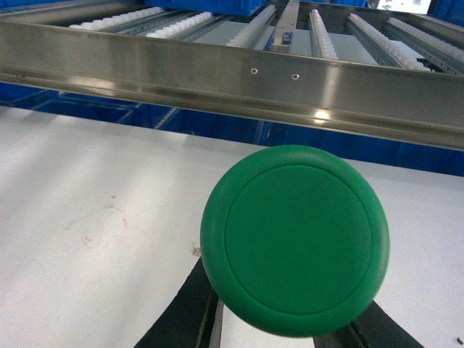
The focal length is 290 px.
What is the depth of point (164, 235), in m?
0.379
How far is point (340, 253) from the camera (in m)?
0.060
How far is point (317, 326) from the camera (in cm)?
6.0
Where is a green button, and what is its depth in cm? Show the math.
Pixel: (295, 240)
Endpoints: (200, 241), (389, 241)
Apparent size = 389 − 200 = 189 px
Actual size ≈ 4.2 cm
Distance from the camera = focal length × actual size ÷ apparent size = 290 × 4.2 ÷ 189 = 6.4 cm
